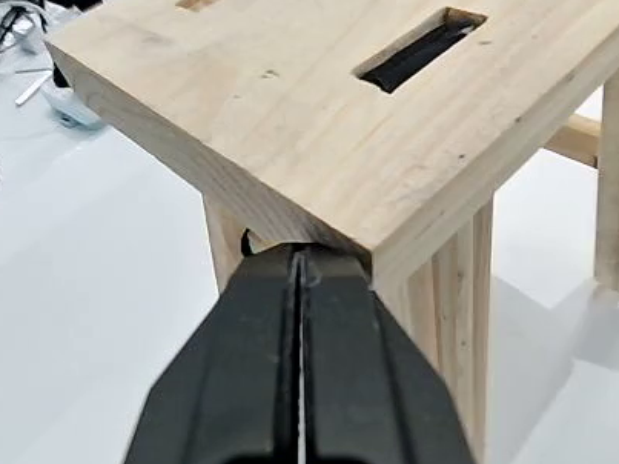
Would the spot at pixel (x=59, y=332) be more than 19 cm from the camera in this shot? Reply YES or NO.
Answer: YES
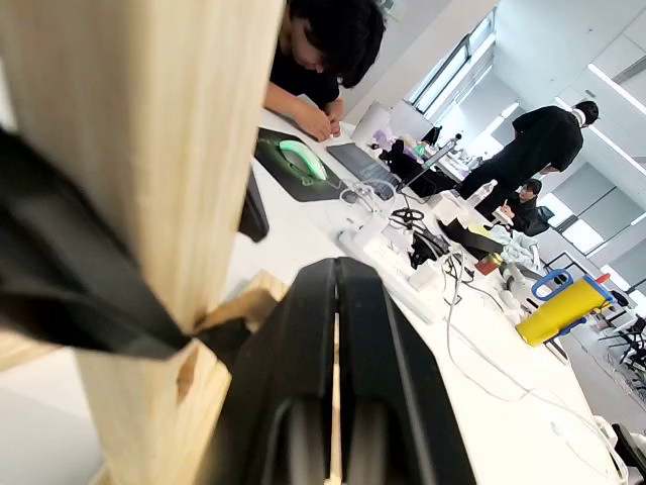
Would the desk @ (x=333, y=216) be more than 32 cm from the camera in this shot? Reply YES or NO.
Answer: YES
